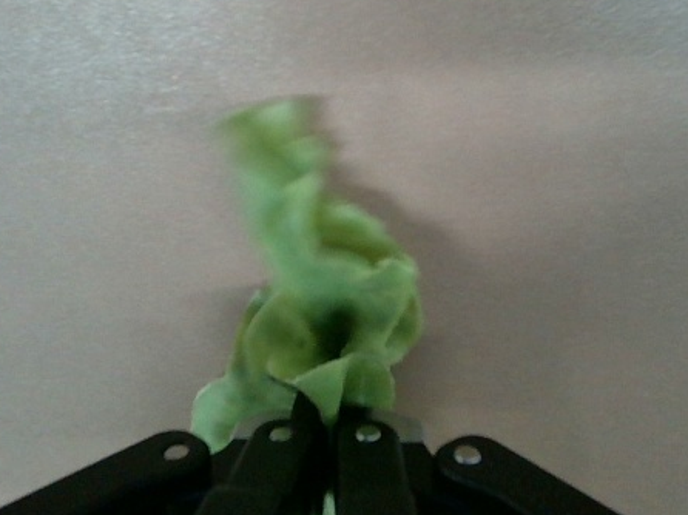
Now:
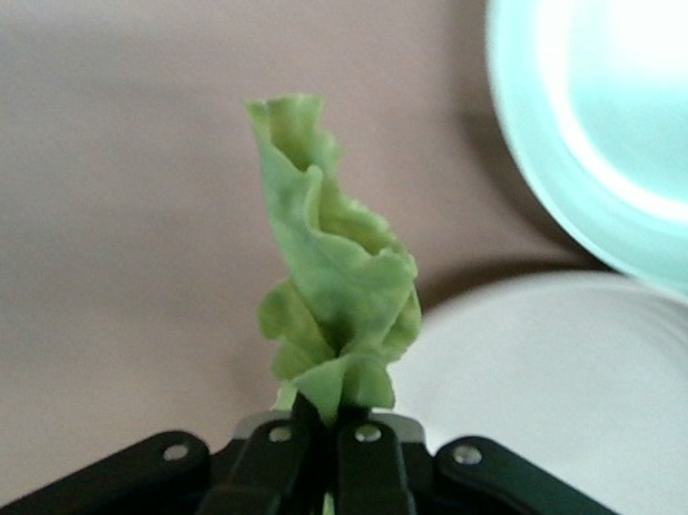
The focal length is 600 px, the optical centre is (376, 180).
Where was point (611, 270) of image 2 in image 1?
out of view
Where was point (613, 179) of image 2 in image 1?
out of view
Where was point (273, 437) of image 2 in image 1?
on the gripper
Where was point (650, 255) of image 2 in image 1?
out of view
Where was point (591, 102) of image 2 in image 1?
out of view
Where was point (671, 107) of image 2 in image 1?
out of view
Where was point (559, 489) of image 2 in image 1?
on the gripper
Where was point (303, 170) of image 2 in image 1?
moved
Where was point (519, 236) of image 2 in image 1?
out of view
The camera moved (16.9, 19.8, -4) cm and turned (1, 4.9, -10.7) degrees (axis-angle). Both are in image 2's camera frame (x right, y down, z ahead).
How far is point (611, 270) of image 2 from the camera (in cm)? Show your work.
In image 1: out of view, so can't triangulate
Depth ≈ 24.6 cm
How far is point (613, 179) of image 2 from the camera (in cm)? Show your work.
In image 1: out of view, so can't triangulate
Depth ≈ 22.5 cm
